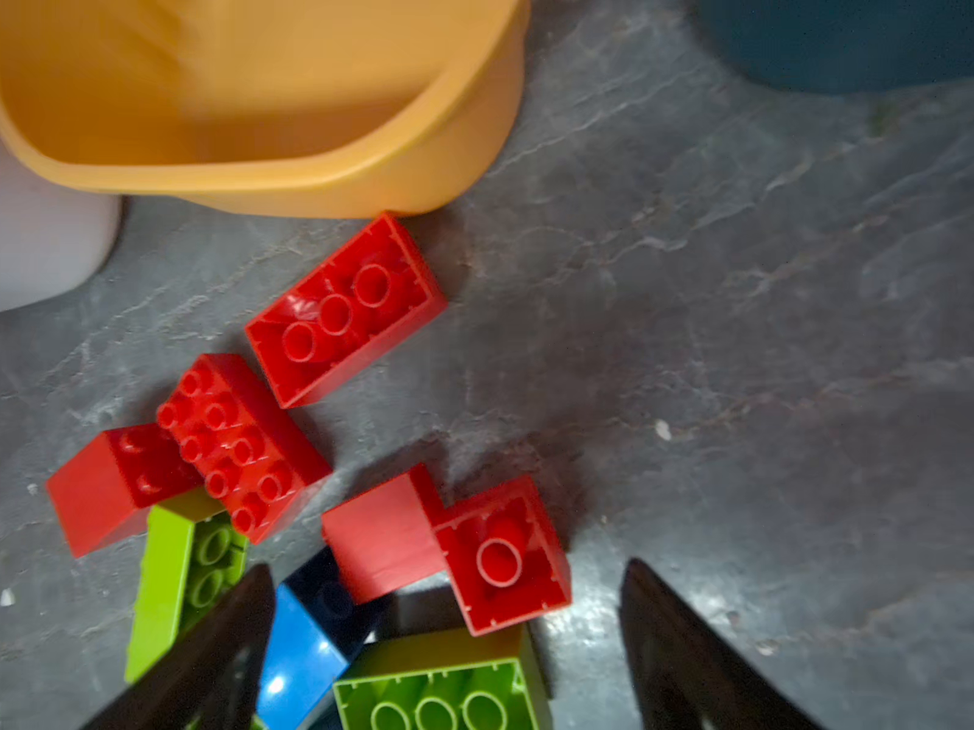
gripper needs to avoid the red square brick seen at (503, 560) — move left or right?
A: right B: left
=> B
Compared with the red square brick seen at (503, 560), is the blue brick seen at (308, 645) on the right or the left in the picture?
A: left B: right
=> A
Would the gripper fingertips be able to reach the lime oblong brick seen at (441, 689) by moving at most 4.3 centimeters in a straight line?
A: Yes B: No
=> B
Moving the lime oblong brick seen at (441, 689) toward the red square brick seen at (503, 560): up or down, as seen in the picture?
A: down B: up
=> B
